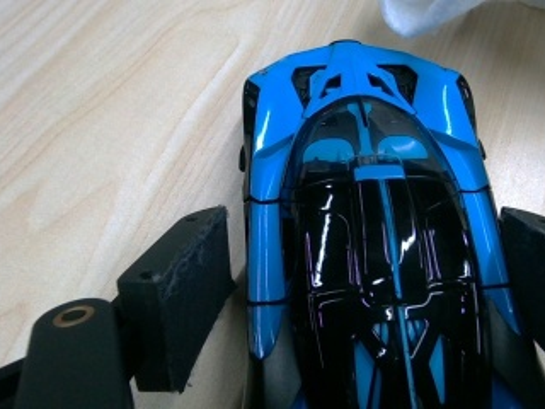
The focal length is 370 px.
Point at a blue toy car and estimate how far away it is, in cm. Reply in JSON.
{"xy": [377, 280], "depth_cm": 6.7}
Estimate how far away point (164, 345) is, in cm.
6.2
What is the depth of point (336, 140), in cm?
8.6
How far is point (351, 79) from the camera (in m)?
0.096
